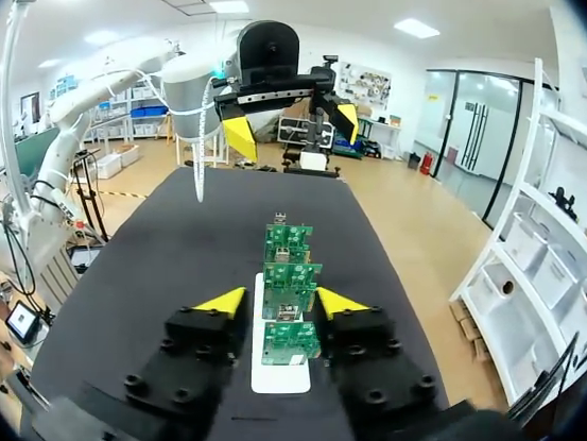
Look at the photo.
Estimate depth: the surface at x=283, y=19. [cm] The camera is 288.5 cm from the surface at x=283, y=19.
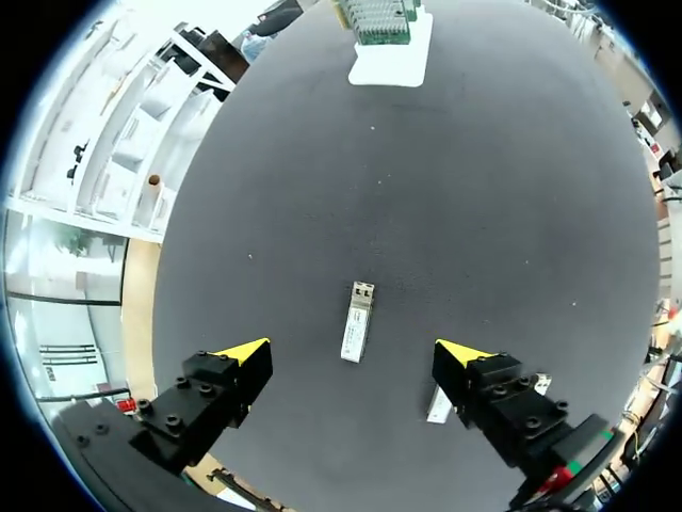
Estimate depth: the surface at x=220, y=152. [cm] The camera is 23.4 cm from the surface at x=220, y=152.
